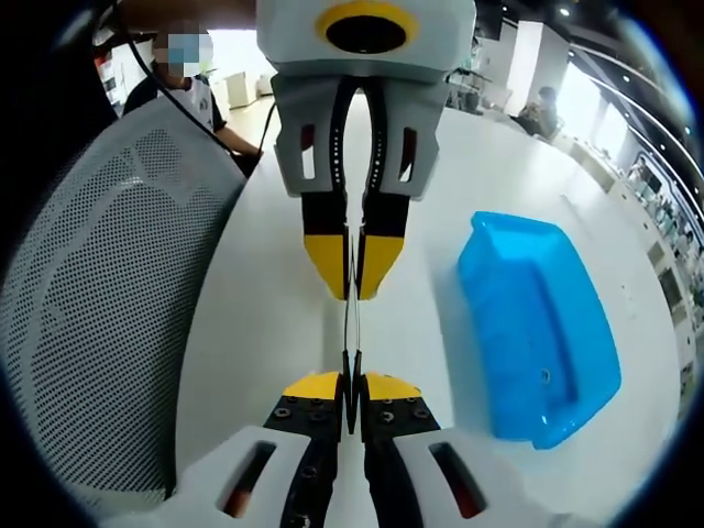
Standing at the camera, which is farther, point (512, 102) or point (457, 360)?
point (512, 102)

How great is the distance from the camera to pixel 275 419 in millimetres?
63

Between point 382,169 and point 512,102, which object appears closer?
point 382,169

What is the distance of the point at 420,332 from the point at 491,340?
51mm

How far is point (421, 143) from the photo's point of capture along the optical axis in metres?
0.10

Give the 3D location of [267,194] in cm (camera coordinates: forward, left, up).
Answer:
(23.4, 9.5, 8.3)

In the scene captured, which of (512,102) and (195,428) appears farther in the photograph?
(512,102)

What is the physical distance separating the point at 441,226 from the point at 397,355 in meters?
0.14

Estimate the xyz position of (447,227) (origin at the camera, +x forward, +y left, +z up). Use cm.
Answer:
(21.8, -9.3, 4.2)

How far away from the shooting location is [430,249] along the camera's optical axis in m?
0.20

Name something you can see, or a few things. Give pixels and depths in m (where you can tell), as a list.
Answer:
- washer (543, 376)
- container (539, 329): 0.151 m
- tweezers (351, 320): 0.156 m

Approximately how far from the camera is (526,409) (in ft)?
0.27

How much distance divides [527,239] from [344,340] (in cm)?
18.0

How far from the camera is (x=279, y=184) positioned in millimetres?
246

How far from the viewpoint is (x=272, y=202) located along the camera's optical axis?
226mm

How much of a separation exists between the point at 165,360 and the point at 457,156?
1.523 feet

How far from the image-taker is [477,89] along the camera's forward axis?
151.2 centimetres

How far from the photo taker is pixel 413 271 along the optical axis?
7.20 inches
